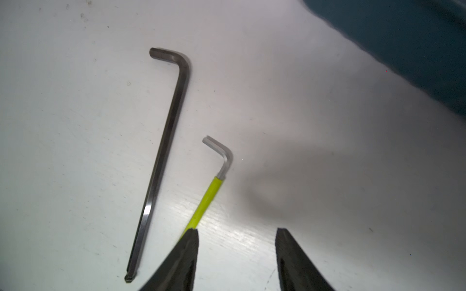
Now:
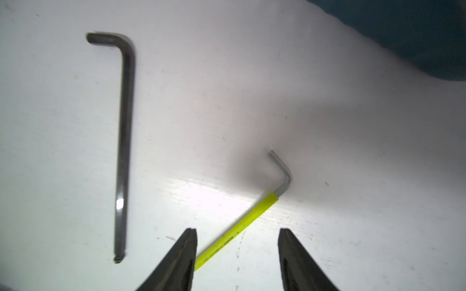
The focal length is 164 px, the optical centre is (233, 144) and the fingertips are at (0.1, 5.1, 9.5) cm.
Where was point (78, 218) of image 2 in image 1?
[96, 223]
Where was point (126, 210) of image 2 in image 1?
[150, 222]
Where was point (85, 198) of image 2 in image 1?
[109, 203]
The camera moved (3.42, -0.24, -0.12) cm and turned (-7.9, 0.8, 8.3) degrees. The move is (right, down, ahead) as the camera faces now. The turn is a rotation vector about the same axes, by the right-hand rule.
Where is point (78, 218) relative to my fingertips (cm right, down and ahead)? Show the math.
Match in image 1: (96, 223)
Lens distortion: small
Without the rotation = (96, 223) rotated by (7.9, -0.8, -8.3) degrees = (111, 215)
Parallax in x = 111 - 78 = 33 px
Pixels from centre = 111 - 233 = -122 px
Depth = (focal length * move right - pixels from centre * move ahead) / parallax = (164 * 3.42 - (-122) * (-0.12)) / 33 = (560.88 - 14.64) / 33 = 546.24 / 33 = 16.6 cm
Right of the camera ≈ -15.8 cm
Down from the camera ≈ 7.0 cm
From the fingertips = (right, down, depth) - fingertips = (-15.8, 7.0, 16.6) - (0.1, 5.1, 9.5) = (-15.9, 1.9, 7.1) cm
Between the fingers? no
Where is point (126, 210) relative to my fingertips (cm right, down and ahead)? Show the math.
Match in image 1: (150, 222)
Lens distortion: small
Without the rotation = (150, 222) rotated by (7.9, -0.8, -8.3) degrees = (162, 207)
Parallax in x = 162 - 126 = 36 px
Pixels from centre = 162 - 233 = -71 px
Depth = (focal length * move right - pixels from centre * move ahead) / parallax = (164 * 3.42 - (-71) * (-0.12)) / 36 = (560.88 - 8.52) / 36 = 552.36 / 36 = 15.3 cm
Right of the camera ≈ -10.0 cm
Down from the camera ≈ 5.8 cm
From the fingertips = (right, down, depth) - fingertips = (-10.0, 5.8, 15.3) - (0.1, 5.1, 9.5) = (-10.1, 0.7, 5.8) cm
Between the fingers? no
